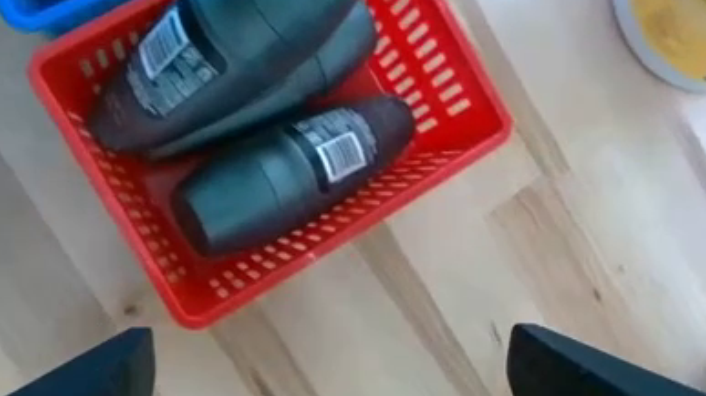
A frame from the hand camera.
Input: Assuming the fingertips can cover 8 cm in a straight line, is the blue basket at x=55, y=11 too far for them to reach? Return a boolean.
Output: true
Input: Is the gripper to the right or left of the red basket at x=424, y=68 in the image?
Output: left
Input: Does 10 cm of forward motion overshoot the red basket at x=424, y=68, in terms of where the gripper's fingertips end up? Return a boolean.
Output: false
